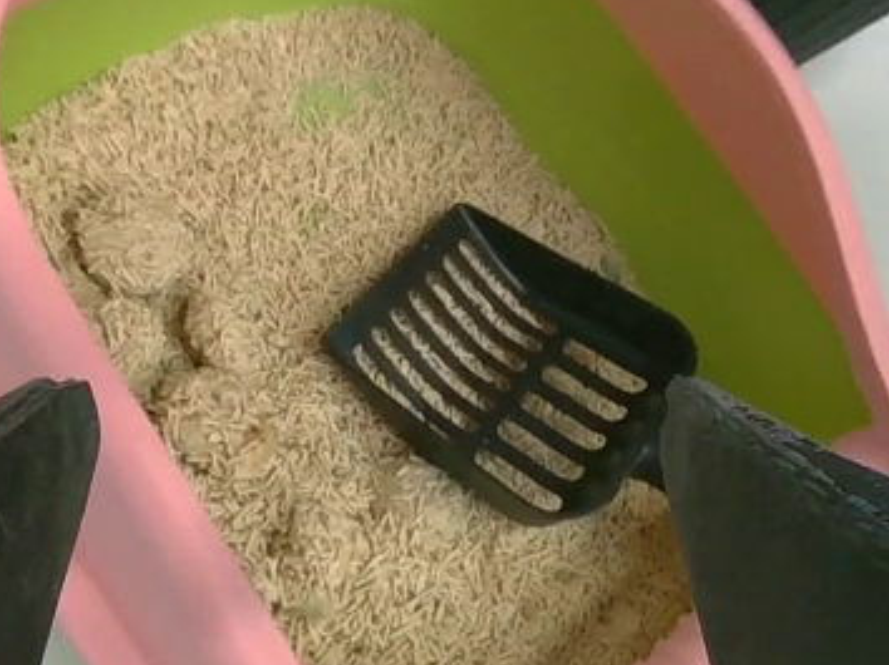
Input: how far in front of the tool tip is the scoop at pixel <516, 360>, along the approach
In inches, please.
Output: 6
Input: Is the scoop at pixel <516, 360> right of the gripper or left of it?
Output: right
